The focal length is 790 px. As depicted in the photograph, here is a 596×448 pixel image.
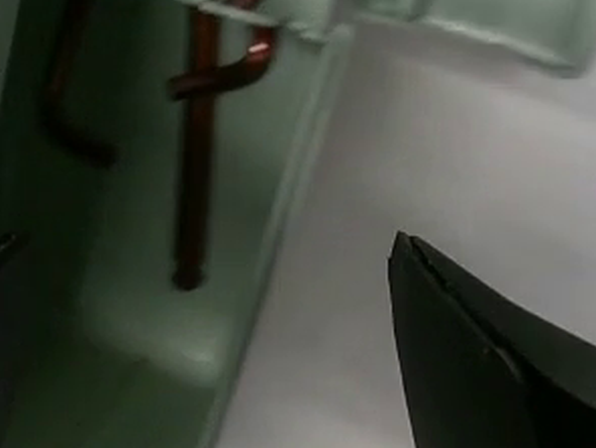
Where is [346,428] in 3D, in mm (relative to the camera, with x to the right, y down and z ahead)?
(18, 78, 311)

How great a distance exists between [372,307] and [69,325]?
0.122m

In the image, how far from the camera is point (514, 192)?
0.276 meters

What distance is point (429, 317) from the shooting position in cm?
12.4

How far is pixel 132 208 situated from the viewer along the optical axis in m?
0.304

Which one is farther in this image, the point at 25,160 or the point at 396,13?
the point at 25,160

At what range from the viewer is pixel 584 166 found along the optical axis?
0.882 feet

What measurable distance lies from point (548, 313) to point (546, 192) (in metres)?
0.043

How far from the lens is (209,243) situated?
303mm

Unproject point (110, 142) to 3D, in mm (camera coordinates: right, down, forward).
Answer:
(-72, -31, 298)

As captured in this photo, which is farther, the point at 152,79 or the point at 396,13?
the point at 152,79

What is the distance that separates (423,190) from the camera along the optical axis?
0.282 m

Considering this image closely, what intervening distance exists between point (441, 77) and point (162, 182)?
11.0 centimetres

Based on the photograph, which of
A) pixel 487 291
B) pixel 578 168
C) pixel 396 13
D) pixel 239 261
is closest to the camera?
pixel 487 291

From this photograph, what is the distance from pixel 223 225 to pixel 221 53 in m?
0.064

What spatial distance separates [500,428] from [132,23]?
23.1cm

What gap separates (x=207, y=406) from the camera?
0.296 metres

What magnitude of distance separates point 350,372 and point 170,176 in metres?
0.100

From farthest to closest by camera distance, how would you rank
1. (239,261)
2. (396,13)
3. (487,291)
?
(239,261) → (396,13) → (487,291)

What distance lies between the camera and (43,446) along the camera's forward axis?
24.9 centimetres

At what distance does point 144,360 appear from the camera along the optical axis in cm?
31.6

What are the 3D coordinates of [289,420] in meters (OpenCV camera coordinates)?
(-0.004, 0.076, 0.316)
